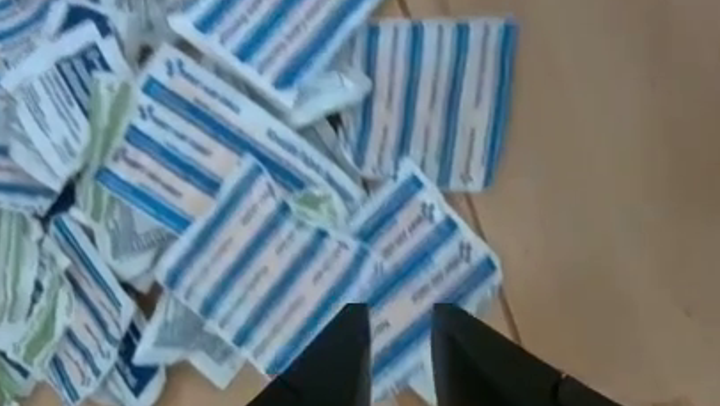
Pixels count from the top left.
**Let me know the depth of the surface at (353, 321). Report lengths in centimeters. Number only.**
9.4

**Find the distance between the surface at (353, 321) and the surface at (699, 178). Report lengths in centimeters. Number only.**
13.0

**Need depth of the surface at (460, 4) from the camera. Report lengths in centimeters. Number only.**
20.3

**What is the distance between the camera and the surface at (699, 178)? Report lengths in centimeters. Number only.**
17.1

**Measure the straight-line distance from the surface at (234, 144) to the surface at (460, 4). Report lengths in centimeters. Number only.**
9.1

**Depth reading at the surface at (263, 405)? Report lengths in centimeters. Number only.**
6.6

